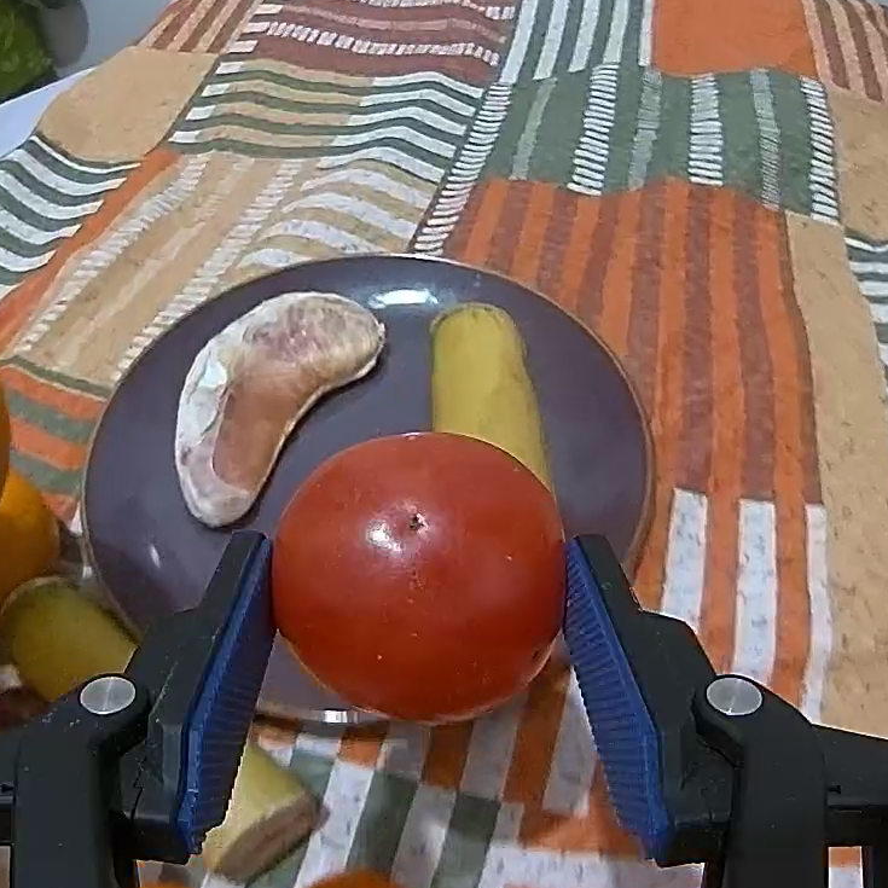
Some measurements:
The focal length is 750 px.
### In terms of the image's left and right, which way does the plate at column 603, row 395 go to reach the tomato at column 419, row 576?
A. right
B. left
B

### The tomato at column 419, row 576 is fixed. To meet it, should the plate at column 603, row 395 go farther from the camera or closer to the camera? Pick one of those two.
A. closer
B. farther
A

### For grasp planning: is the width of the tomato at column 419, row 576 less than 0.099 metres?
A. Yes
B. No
A

